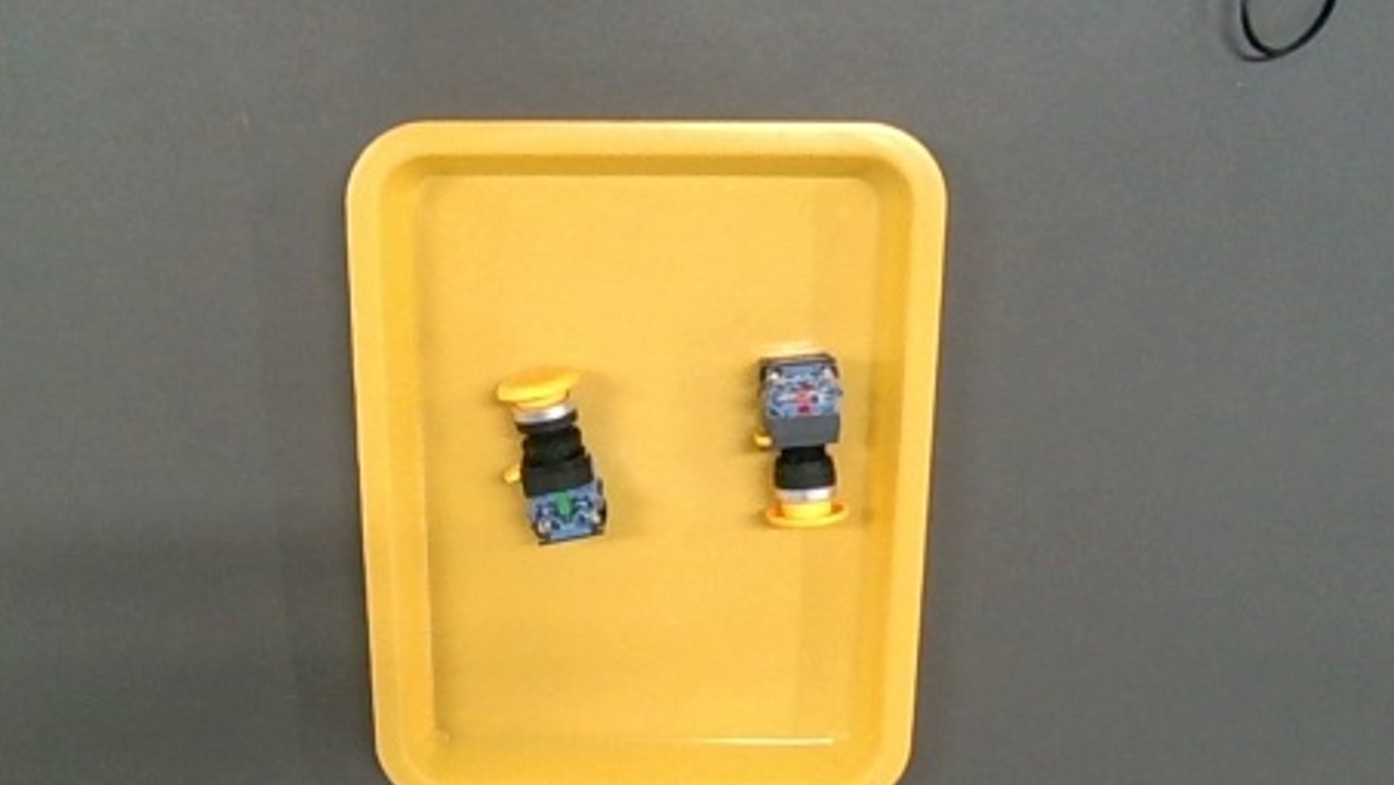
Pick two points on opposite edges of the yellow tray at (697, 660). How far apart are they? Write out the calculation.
Real size: about 26.4 cm
Edge pixels: (361, 467), (927, 467)
Size in pixels = 927 - 361 = 566 px
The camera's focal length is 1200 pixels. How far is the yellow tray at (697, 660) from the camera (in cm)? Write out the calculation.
Distance = focal length * real size / size in pixels = 1200 * 26.4 / 566 = 56.0 cm
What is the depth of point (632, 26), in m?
0.534
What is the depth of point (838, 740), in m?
0.609
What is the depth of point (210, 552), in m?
0.599
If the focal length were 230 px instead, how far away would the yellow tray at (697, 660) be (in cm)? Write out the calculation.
Distance = focal length * real size / size in pixels = 230 * 26.4 / 566 = 10.7 cm
